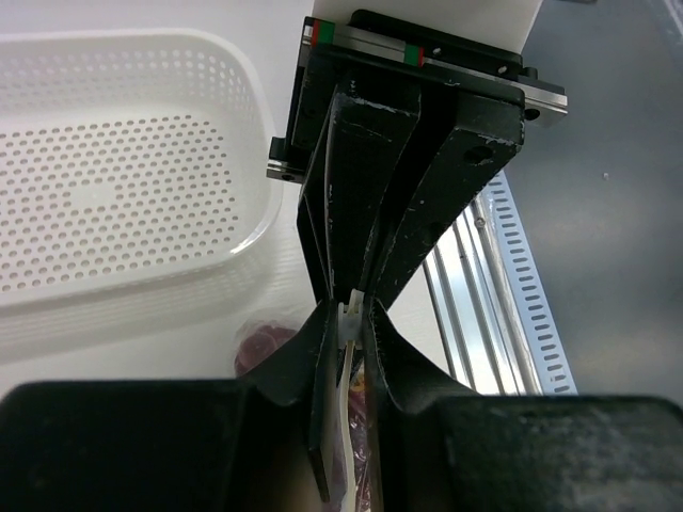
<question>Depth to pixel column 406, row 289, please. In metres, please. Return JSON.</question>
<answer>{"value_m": 0.441}</answer>
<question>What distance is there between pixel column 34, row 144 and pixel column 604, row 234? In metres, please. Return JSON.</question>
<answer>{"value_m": 0.641}</answer>
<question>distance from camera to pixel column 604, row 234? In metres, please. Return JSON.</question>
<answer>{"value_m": 0.504}</answer>
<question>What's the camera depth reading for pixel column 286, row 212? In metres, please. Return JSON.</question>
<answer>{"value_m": 0.442}</answer>
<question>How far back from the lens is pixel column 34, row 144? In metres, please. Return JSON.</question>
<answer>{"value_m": 0.414}</answer>
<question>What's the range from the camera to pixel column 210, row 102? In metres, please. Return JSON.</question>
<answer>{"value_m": 0.454}</answer>
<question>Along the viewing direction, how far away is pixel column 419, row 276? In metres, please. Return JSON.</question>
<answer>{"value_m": 0.448}</answer>
